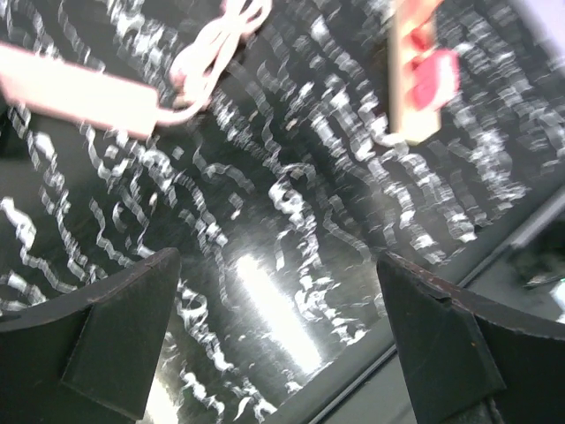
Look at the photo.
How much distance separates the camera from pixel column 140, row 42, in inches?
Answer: 16.0in
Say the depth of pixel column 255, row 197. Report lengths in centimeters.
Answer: 40.0cm
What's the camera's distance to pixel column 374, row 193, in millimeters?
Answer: 440mm
